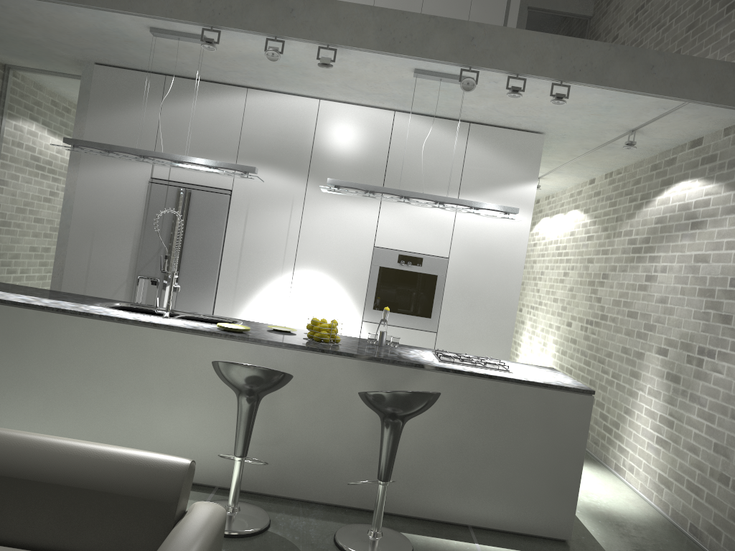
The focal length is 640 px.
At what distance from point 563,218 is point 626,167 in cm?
196

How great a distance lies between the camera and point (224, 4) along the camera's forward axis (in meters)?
4.35

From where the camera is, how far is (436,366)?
13.1 ft

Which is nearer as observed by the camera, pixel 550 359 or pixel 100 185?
pixel 100 185

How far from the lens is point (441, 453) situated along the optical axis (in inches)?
158

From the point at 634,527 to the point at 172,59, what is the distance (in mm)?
5109

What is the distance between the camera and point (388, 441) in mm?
3492

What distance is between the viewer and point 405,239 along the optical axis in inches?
231

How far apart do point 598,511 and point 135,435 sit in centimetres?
334

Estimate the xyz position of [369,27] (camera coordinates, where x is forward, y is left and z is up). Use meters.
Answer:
(4.36, -0.01, 1.70)

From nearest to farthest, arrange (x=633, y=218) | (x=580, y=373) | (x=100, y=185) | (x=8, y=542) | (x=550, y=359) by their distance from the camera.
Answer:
(x=8, y=542), (x=100, y=185), (x=633, y=218), (x=580, y=373), (x=550, y=359)

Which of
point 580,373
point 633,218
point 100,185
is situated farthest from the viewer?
point 580,373

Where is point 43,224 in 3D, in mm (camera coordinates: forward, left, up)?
(6521, 3320, 518)

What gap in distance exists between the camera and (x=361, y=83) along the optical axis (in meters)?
5.20

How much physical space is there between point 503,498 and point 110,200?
168 inches

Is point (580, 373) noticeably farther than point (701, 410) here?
Yes

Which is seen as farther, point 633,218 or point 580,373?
point 580,373

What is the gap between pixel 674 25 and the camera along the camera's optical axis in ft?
19.9

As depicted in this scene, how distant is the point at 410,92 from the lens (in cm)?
523

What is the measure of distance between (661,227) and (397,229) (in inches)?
92.6

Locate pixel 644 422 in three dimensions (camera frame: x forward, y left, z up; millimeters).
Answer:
(5408, -2357, -1253)

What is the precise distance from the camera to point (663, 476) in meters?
4.96

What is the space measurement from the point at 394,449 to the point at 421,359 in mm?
849
